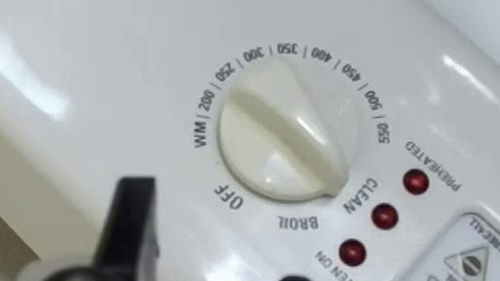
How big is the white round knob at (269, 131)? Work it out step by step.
Real size ≈ 5.0 cm
Edge pixels: (236, 83), (315, 197)
Apparent size = √((315 − 236)² + (197 − 83)²) = 139 px
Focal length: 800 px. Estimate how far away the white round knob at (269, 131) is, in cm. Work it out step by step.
Distance from the camera = focal length × real size ÷ apparent size = 800 × 5.0 ÷ 139 = 28.8 cm
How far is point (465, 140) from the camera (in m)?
0.294
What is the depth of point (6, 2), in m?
0.300
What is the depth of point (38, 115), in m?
0.286
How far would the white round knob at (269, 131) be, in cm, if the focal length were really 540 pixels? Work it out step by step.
Distance from the camera = focal length × real size ÷ apparent size = 540 × 5.0 ÷ 139 = 19.4 cm
